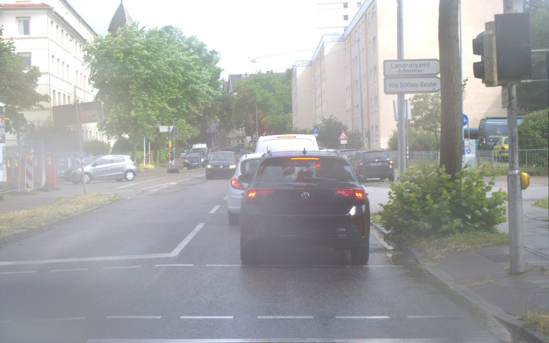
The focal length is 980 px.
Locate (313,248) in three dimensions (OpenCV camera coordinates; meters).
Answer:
(0.54, 1.05, 12.86)

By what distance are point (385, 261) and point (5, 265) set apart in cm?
562

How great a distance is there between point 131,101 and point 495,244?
58675 millimetres

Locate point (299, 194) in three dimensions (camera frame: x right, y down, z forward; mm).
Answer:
(352, 341, 12760)

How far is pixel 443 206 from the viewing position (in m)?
14.5

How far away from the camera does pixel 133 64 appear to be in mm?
69424

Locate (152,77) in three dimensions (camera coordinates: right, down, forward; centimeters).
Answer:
(-857, -640, 6968)

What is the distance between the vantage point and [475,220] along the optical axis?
14971 millimetres

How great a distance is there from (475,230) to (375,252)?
1.57 metres

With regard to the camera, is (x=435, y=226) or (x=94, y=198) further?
(x=94, y=198)

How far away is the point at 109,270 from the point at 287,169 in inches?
107

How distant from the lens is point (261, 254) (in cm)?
1290

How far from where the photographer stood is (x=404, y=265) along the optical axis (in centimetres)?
1529

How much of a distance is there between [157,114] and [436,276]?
55.1 metres

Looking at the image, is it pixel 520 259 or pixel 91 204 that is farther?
pixel 91 204

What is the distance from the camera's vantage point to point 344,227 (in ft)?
42.0

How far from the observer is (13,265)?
14.3 metres

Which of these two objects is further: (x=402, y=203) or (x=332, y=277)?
(x=402, y=203)

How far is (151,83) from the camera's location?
6992cm

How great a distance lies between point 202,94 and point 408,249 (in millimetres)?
57659

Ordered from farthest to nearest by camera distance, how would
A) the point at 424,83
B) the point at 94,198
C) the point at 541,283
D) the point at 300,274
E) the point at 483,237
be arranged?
the point at 94,198 > the point at 424,83 > the point at 483,237 > the point at 300,274 > the point at 541,283

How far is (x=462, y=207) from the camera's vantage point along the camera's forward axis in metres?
14.9

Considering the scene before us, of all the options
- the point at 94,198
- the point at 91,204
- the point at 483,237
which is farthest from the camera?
the point at 94,198
